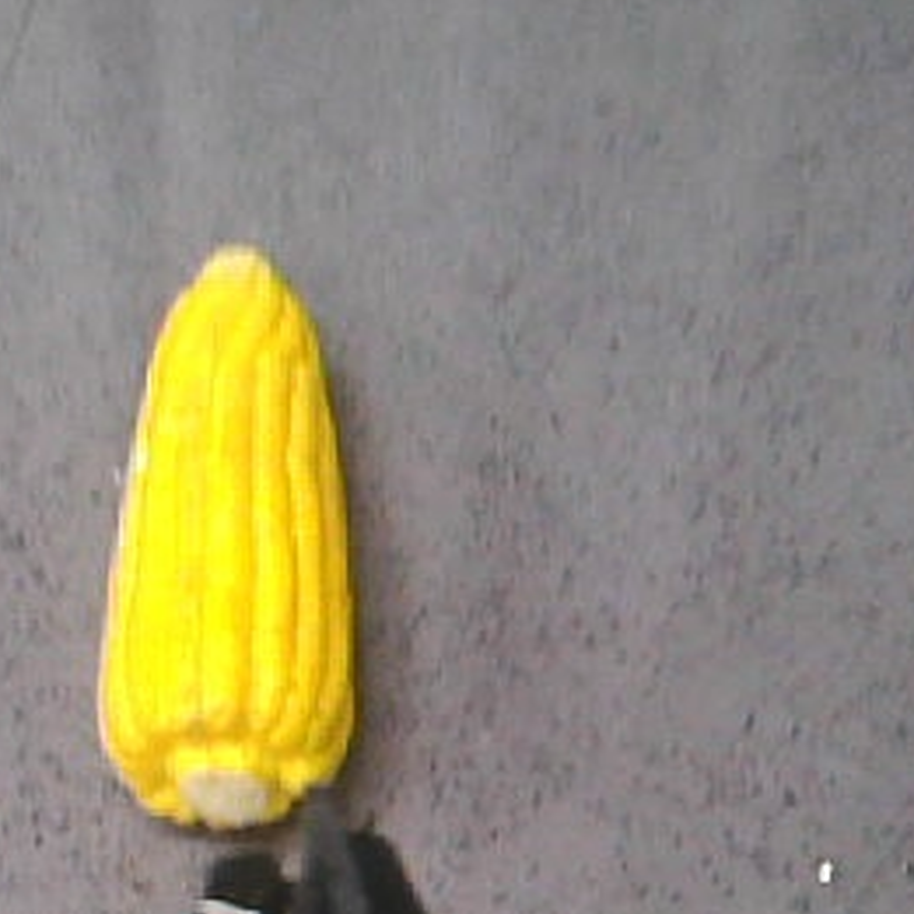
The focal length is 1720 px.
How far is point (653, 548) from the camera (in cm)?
41.3
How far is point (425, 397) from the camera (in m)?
0.46
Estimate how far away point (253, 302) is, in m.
0.42
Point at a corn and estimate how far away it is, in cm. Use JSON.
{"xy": [225, 684], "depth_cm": 32.4}
